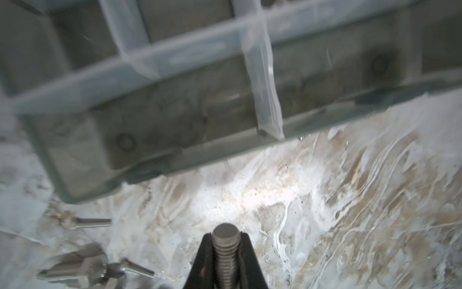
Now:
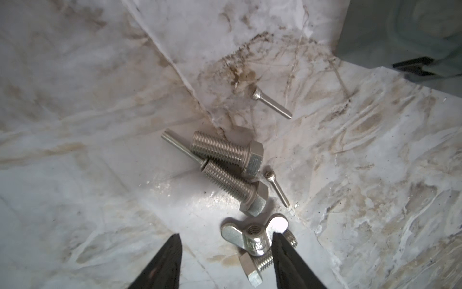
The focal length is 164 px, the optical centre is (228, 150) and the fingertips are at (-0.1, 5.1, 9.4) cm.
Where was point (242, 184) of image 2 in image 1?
[98, 285]
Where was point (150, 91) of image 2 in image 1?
[16, 255]
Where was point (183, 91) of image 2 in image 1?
[34, 244]
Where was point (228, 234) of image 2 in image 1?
out of view
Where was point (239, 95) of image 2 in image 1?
[69, 228]
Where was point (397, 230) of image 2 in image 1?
[268, 249]
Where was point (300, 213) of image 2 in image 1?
[170, 275]
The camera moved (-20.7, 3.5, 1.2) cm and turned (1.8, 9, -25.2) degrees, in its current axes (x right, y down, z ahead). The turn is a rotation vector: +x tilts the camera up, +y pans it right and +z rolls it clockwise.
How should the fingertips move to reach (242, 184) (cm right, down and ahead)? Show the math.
In image 1: (98, 285)
Lens distortion: small
Corrected for the turn = (98, 285) rotated by (-1.8, -9, 25.2) degrees = (-15, 231)
Parallax in x = -15 − 242 = -257 px
Pixels from centre = -15 − 228 = -243 px
Depth = (focal length × move right − pixels from centre × move ahead) / parallax = (164 × (-20.7) − (-243) × 1.2) / (-257) = (-3394.8 − (-291.6)) / (-257) = -3103.2 / (-257) = 12.1 cm
Right of the camera ≈ 1.0 cm
Down from the camera ≈ 2.3 cm
Offset = (right, down, depth) − fingertips = (1.0, 2.3, 12.1) − (-0.1, 5.1, 9.4) = (1.1, -2.8, 2.7) cm
Between the fingers? no
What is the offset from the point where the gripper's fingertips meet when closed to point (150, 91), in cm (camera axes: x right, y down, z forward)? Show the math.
In image 1: (16, 255)
Lens distortion: small
Corrected for the turn = (16, 255) rotated by (-1.8, -9, 25.2) degrees = (-114, 155)
Parallax in x = -114 − 150 = -264 px
Pixels from centre = -114 − 228 = -342 px
Depth = (focal length × move right − pixels from centre × move ahead) / parallax = (164 × (-20.7) − (-342) × 1.2) / (-264) = (-3394.8 − (-410.4)) / (-264) = -2984.4 / (-264) = 11.3 cm
Right of the camera ≈ -5.4 cm
Down from the camera ≈ -3.9 cm
Offset = (right, down, depth) − fingertips = (-5.4, -3.9, 11.3) − (-0.1, 5.1, 9.4) = (-5.3, -9.0, 1.9) cm
Between the fingers? no
